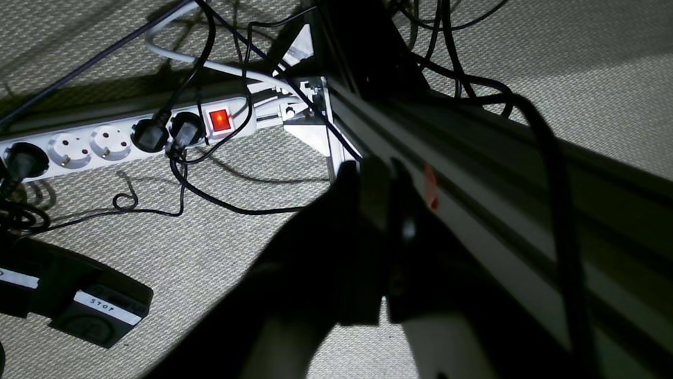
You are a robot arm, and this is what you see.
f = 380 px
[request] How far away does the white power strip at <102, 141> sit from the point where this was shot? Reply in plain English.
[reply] It's roughly 474 mm from the lens.
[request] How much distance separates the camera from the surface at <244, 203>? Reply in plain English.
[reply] It's about 638 mm away.
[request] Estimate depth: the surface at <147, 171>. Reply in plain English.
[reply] It's roughly 590 mm from the lens.
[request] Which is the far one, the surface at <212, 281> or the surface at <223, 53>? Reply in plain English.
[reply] Farther: the surface at <212, 281>
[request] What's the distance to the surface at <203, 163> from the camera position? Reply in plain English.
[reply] Close to 601 mm.
